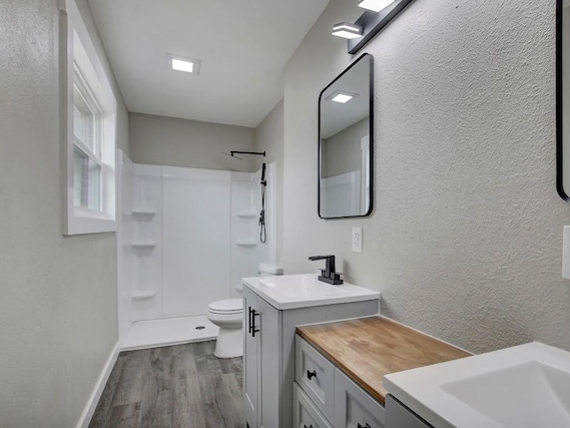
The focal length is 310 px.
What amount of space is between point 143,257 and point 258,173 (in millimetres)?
1766

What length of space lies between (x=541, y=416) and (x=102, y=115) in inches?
126

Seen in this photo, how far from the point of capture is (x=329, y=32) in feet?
6.31

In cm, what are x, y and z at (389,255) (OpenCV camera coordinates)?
(46, 18, 135)

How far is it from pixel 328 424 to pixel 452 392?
51cm

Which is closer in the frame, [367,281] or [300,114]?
[367,281]

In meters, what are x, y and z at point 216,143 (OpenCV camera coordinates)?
(-0.92, -0.96, 4.21)

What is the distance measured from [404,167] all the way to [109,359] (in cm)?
262

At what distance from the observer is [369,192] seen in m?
1.47

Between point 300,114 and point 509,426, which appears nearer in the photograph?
point 509,426

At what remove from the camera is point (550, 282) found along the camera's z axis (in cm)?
75

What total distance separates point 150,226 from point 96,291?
5.97 feet

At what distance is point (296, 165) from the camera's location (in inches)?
95.4

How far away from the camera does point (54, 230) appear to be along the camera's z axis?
4.43 feet

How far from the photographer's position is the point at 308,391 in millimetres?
1111

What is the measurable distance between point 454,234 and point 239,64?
2345 mm

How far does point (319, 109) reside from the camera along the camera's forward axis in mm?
1998

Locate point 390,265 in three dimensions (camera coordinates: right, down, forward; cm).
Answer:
(46, 22, 134)

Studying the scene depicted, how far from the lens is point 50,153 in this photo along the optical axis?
1.32 metres

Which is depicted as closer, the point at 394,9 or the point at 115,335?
the point at 394,9

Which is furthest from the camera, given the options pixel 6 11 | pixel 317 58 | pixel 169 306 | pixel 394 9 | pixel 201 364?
pixel 169 306

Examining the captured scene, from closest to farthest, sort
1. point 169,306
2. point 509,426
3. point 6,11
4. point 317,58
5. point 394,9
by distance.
point 509,426 → point 6,11 → point 394,9 → point 317,58 → point 169,306

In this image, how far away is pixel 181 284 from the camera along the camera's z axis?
394 cm
